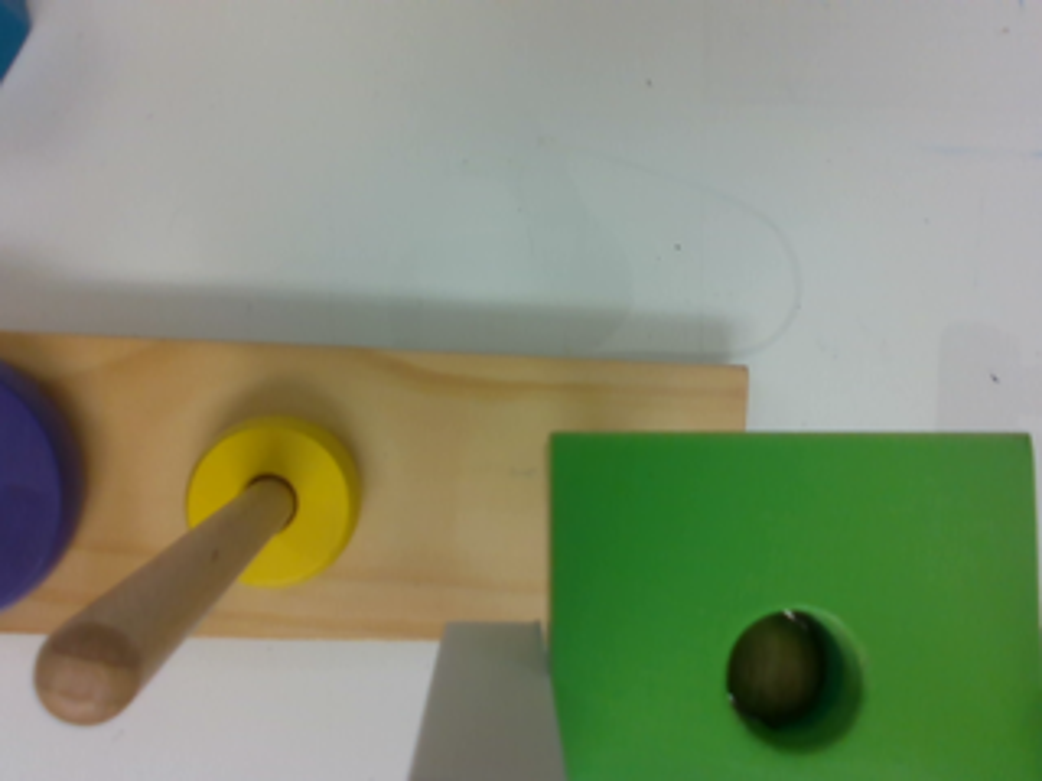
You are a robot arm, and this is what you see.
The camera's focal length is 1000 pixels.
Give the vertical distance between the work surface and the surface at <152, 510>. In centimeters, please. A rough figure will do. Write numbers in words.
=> Two centimetres
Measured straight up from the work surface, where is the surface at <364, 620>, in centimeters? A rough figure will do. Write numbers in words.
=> Two centimetres
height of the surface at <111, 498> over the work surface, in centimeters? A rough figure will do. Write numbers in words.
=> Two centimetres
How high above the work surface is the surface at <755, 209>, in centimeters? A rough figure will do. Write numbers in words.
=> Zero centimetres
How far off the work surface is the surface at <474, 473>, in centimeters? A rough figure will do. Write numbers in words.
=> Two centimetres
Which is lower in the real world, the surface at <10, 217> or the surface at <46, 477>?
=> The surface at <10, 217>
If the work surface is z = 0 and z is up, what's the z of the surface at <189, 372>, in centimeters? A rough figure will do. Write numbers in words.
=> Two centimetres
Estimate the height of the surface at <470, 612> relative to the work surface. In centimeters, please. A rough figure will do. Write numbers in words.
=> Two centimetres
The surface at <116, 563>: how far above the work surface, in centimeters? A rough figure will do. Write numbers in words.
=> Two centimetres
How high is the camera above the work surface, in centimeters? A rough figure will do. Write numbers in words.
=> Thirty-two centimetres
